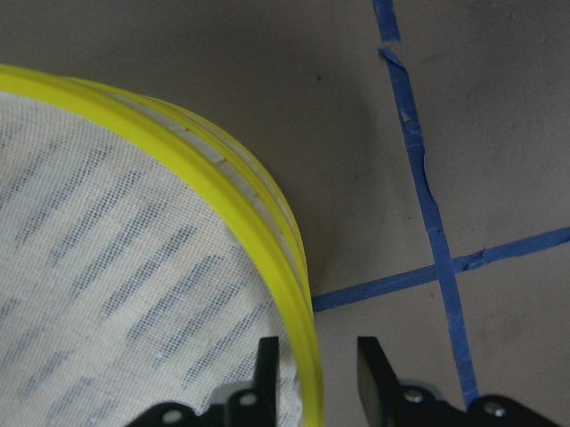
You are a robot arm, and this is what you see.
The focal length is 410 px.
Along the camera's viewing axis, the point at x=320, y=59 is 22.6 cm out.
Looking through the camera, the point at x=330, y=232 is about 24.3 cm away.
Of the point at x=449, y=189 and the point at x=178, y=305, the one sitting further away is the point at x=449, y=189.
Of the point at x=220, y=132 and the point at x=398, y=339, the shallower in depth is the point at x=220, y=132.
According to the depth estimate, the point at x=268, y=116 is 23.1 cm from the camera.
